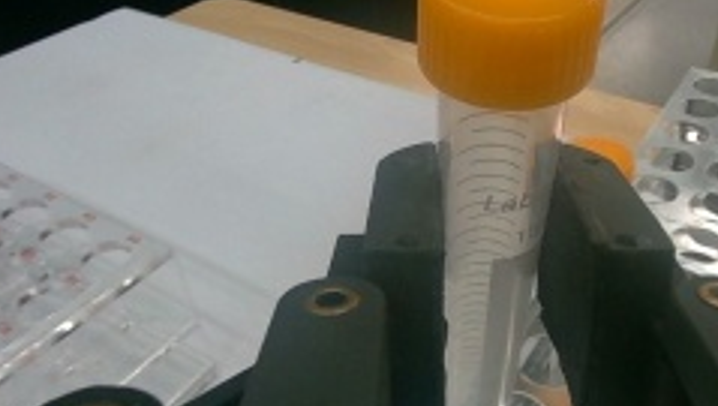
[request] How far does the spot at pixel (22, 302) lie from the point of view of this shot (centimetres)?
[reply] 22.2 centimetres
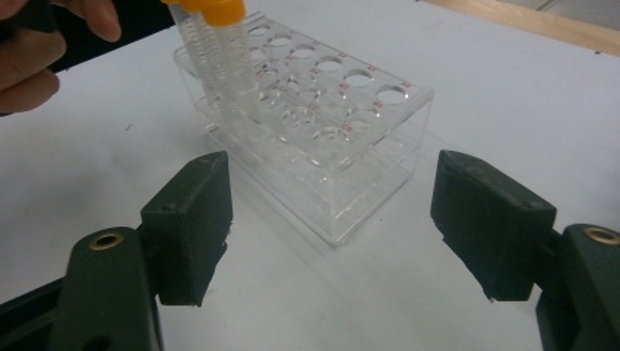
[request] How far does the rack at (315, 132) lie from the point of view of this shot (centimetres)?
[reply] 15.9 centimetres
